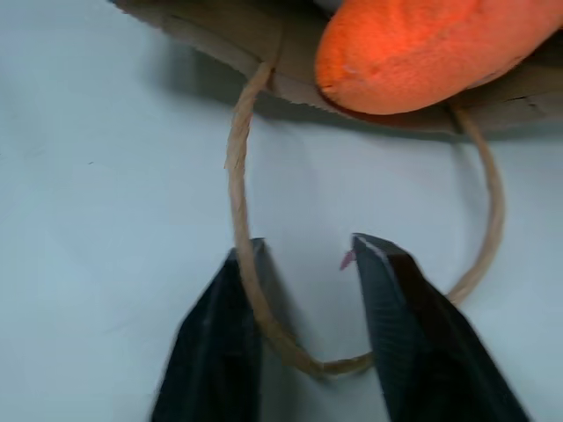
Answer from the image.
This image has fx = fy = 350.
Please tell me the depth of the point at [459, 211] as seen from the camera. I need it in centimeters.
12.0 cm.

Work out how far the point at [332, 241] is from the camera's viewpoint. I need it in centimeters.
11.3 cm.

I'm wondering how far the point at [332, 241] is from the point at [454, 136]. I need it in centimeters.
6.9 cm.

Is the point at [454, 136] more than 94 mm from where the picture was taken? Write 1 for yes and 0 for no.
1

